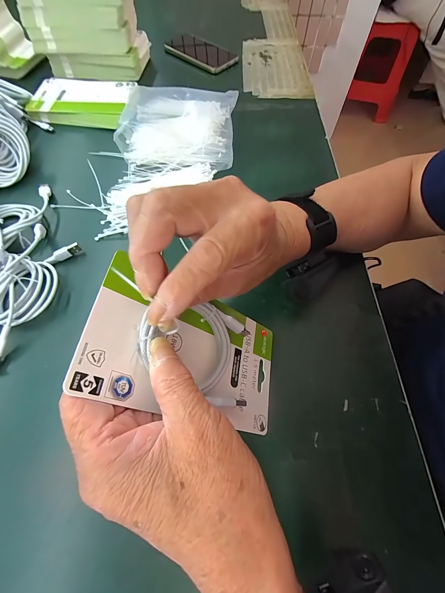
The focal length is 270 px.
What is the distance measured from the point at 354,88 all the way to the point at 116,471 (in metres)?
1.839

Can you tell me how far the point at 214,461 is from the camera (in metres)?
0.130

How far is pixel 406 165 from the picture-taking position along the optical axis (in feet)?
0.972

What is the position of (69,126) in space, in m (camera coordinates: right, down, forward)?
(-0.255, -0.285, 0.437)

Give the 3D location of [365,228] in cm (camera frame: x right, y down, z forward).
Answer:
(15.4, -7.3, 28.5)

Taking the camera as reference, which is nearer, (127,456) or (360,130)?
(127,456)

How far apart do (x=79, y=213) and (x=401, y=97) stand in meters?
1.942

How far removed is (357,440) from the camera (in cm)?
24.7

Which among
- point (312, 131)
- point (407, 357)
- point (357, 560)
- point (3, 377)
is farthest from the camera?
point (312, 131)

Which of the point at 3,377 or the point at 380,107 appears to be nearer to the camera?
the point at 3,377

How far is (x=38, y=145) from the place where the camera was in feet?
1.448

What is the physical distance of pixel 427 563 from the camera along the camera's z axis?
20.7 centimetres

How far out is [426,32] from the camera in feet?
3.672

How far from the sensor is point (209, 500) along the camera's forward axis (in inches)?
4.93

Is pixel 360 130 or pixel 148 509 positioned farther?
pixel 360 130

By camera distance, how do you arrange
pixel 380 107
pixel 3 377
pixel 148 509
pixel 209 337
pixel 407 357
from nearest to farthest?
pixel 148 509
pixel 209 337
pixel 3 377
pixel 407 357
pixel 380 107

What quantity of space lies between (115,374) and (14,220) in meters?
0.323

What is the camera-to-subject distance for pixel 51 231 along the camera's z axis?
0.367 meters

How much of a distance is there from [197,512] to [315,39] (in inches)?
59.17

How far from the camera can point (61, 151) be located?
44.7cm

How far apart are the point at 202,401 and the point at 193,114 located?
44.0cm

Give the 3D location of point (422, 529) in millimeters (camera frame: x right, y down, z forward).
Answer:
(157, 182, 215)

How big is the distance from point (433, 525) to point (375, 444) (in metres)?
0.062
